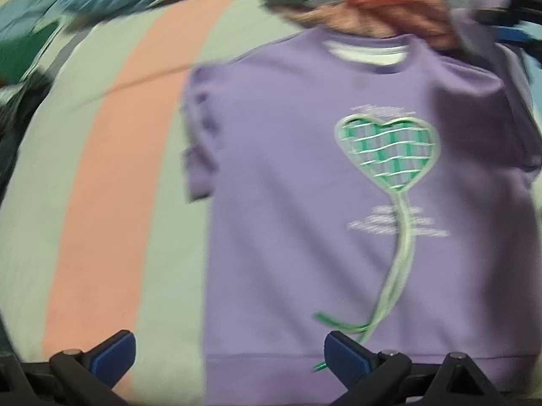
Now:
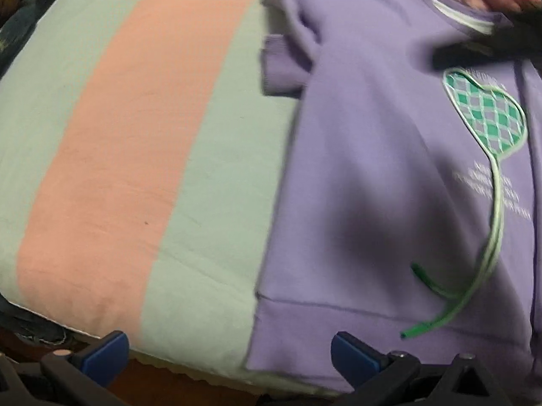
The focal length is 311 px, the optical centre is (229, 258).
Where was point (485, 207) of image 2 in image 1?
[389, 244]
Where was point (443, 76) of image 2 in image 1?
[339, 132]
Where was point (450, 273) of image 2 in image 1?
[355, 311]
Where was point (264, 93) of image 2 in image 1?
[188, 202]
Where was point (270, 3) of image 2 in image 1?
[185, 112]
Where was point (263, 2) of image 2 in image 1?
[181, 111]
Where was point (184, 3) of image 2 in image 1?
[126, 124]
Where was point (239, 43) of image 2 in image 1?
[168, 157]
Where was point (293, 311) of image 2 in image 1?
[229, 362]
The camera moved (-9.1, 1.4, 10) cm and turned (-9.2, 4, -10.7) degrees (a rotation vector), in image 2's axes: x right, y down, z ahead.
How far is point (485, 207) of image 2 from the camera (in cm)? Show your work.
Same point in image 1: (389, 244)
Lens distortion: too large to triangulate
Estimated depth ≈ 22.5 cm
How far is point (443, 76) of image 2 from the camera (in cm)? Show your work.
Same point in image 1: (339, 132)
Lens distortion: too large to triangulate
Estimated depth ≈ 24.4 cm
